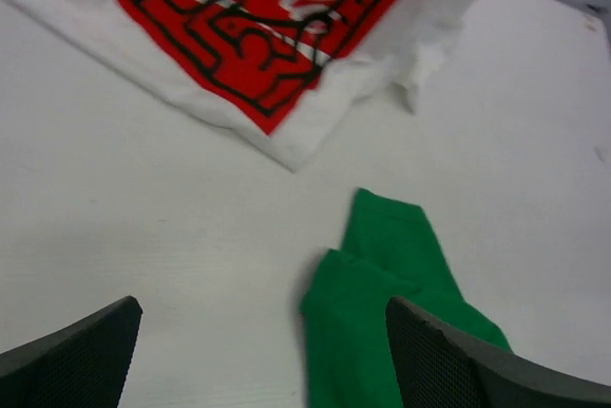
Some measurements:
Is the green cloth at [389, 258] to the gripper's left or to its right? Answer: right
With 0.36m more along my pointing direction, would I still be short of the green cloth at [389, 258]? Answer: no
